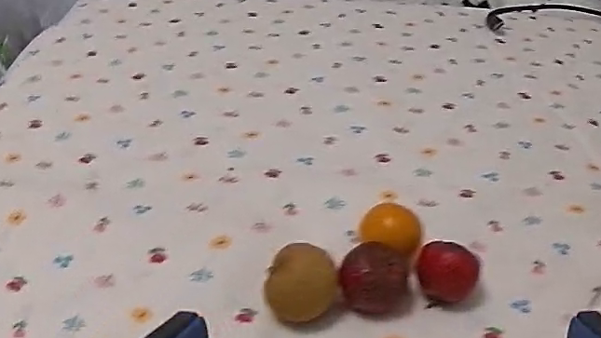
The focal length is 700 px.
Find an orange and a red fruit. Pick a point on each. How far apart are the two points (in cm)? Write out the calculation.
Orange: at (389, 223), depth ≈ 26.4 cm
Red fruit: at (446, 269), depth ≈ 25.0 cm
Offset in the image plane ≈ 2.6 cm
Depth offset = 26.4 - 25.0 = 1.4 cm
Total distance = √(offset in the image plane² + depth offset²) = √(2.6² + 1.4²) = 3.0 cm
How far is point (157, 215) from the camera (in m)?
0.276
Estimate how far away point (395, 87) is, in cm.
40.9
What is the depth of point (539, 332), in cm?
25.2
